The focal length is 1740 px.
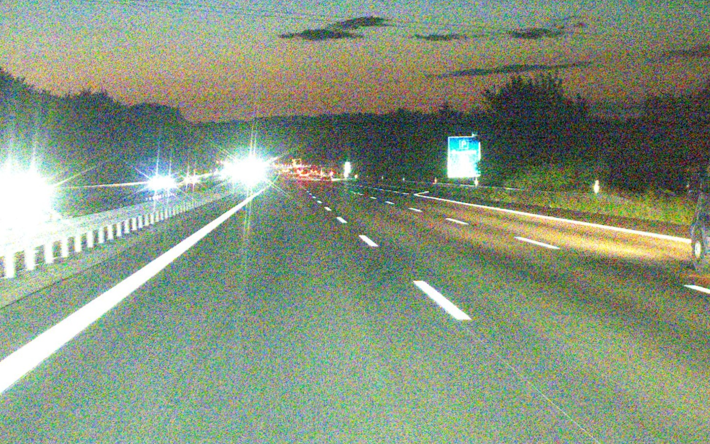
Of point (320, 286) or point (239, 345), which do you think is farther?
point (320, 286)

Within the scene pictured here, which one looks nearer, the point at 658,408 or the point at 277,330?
the point at 658,408

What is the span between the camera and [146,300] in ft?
65.2

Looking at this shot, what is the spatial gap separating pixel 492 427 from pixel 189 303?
937cm

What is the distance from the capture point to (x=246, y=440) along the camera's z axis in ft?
32.4

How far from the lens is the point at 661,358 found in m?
14.8

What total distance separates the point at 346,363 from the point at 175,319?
4416 millimetres

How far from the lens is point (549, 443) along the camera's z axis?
998 cm

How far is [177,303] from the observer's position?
19.4 meters

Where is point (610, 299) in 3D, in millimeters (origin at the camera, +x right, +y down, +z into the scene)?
(3164, 949, 21664)

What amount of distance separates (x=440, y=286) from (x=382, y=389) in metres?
11.0

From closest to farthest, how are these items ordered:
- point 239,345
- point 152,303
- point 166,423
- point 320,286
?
point 166,423 → point 239,345 → point 152,303 → point 320,286

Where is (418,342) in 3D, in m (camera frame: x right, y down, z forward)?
(0.57, 1.07, 15.64)

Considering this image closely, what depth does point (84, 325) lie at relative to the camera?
663 inches

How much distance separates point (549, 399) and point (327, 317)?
6.43 metres

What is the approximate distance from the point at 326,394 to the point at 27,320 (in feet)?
20.1

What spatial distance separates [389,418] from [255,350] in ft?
13.7

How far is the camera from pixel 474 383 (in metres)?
12.7

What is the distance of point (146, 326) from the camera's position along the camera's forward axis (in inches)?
665

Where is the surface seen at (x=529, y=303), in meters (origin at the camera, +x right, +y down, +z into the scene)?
(2.04, 0.95, 20.43)

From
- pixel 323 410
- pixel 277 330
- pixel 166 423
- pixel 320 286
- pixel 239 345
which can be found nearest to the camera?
pixel 166 423

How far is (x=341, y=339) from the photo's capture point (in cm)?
1585

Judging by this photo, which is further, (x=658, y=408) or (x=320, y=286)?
(x=320, y=286)
